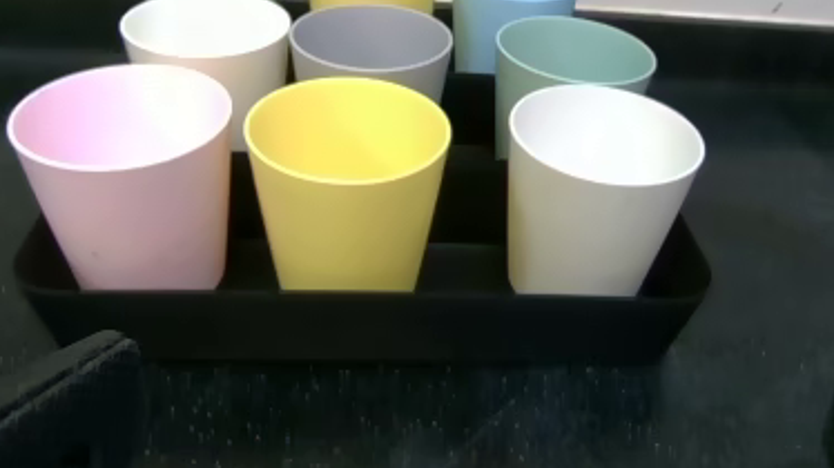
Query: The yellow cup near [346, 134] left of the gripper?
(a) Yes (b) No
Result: (a) Yes
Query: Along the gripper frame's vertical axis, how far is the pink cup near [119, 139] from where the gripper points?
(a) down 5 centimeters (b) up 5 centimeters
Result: (a) down 5 centimeters
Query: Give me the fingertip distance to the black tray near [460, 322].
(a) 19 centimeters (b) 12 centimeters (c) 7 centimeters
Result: (a) 19 centimeters
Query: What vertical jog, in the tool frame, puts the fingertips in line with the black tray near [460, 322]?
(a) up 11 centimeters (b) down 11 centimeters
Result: (b) down 11 centimeters
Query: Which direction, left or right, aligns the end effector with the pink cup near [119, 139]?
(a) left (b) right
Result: (a) left
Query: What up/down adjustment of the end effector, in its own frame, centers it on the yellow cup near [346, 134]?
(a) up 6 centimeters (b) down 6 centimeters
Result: (b) down 6 centimeters
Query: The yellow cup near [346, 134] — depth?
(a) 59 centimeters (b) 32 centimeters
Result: (b) 32 centimeters
